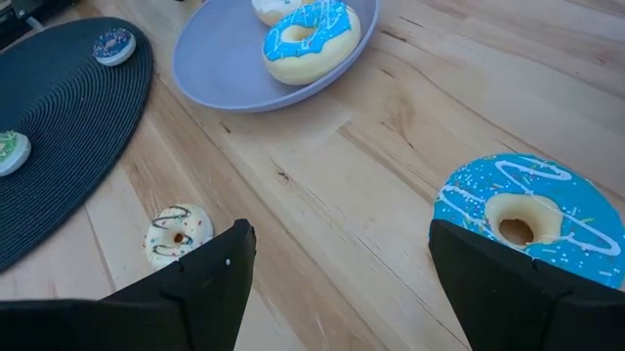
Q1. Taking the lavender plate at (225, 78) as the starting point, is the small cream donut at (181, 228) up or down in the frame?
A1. down

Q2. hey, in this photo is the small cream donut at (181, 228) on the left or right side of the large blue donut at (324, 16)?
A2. left

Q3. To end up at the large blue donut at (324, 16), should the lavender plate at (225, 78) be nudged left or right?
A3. right

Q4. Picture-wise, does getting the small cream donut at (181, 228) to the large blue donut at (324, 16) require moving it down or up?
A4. up

